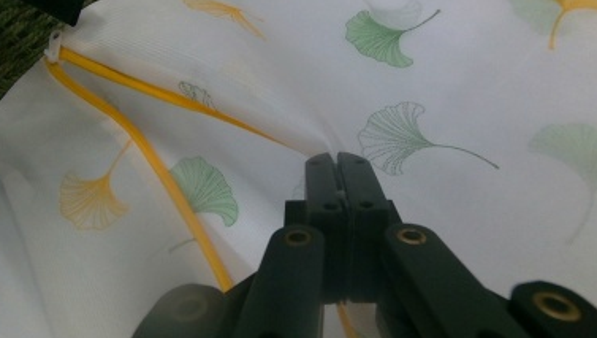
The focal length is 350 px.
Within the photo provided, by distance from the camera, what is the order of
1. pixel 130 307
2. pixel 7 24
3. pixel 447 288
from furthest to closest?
pixel 7 24 > pixel 130 307 > pixel 447 288

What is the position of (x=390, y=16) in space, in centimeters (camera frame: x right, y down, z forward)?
(5.9, -9.7, 21.6)

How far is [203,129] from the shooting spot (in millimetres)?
202

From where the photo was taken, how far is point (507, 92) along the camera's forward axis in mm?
178

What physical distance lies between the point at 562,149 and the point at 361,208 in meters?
0.138

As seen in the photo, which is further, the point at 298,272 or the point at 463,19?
the point at 463,19

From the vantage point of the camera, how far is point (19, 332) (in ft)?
0.586

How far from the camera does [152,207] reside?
192 mm

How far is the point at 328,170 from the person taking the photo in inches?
3.97

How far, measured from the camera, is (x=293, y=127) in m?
0.133

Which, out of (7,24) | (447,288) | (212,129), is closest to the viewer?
(447,288)

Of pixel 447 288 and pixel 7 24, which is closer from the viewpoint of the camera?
pixel 447 288

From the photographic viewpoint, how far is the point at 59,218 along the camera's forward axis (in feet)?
0.664

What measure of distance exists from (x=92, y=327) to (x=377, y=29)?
0.228m

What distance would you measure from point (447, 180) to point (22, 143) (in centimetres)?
26.8

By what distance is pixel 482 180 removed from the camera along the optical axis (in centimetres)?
16.2

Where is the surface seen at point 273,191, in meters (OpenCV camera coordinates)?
(-0.013, 0.012, 0.181)

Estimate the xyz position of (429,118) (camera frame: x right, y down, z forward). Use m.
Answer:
(0.070, -0.027, 0.180)

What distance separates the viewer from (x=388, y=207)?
80mm

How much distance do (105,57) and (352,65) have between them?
0.135 metres

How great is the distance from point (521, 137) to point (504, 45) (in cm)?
6.0

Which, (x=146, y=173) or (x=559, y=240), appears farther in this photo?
(x=146, y=173)

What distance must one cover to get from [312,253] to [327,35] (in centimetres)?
18.5
